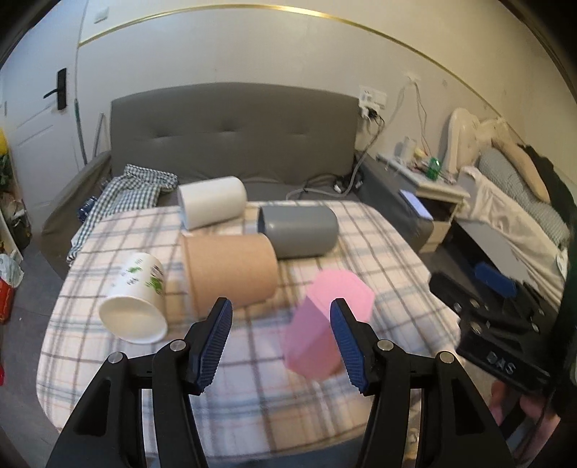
1. What's the distance from my viewpoint to the plaid table at [393, 252]? A rough figure will do.
34 centimeters
2. What's the distance from my viewpoint to the point at [430, 369]? A rough figure will do.
6 centimeters
3. What's the distance from my viewpoint to the point at [277, 383]? A rough figure will do.
18 centimeters
4. What's the distance from my viewpoint to the point at [272, 331]? A rough figure will do.
22 centimeters
5. What's the distance from my viewpoint to the point at [263, 415]? A rough figure will do.
15 centimeters
6. What's the distance from my viewpoint to the point at [168, 244]? A rough figure will do.
30 centimeters
7. I want to know how far the point at [155, 314] is from the camera. A rough figure will do.
17 centimeters
8. Distance of the point at [116, 314] from the lens? A rough figure will do.
17 centimeters
